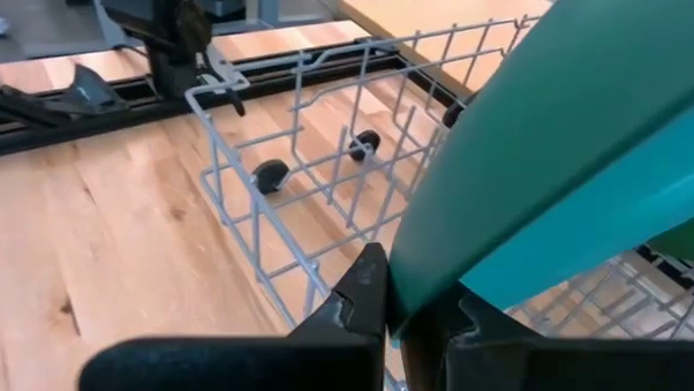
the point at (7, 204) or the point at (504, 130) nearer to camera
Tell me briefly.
The point at (504, 130), it seems.
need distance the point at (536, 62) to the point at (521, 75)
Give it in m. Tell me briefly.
Approximately 0.003 meters.
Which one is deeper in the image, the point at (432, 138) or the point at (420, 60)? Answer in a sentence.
The point at (420, 60) is the farther one.
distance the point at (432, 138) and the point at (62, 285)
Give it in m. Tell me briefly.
Somewhere around 0.436 meters.
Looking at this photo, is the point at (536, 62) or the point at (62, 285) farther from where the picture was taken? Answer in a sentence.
The point at (62, 285), it's more distant.
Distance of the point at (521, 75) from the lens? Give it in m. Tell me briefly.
0.070 meters from the camera.
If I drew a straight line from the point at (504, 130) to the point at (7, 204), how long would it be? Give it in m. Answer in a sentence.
My estimate is 0.442 meters.
